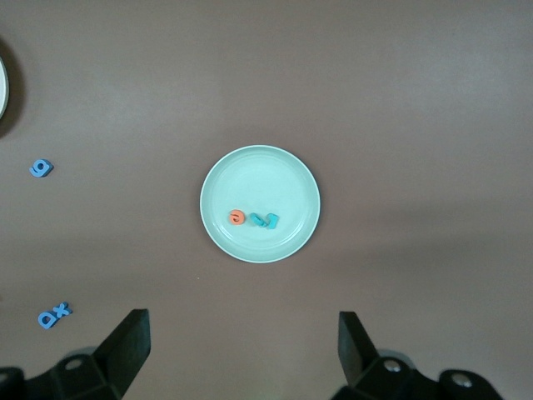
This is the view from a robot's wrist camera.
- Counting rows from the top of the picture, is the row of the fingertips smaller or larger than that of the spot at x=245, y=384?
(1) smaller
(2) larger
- 1
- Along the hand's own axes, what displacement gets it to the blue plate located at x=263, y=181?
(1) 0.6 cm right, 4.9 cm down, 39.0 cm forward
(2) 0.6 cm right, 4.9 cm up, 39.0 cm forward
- 2
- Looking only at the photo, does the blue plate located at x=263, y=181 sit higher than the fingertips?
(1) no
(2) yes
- 2
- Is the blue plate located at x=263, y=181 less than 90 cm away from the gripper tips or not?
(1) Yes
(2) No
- 1
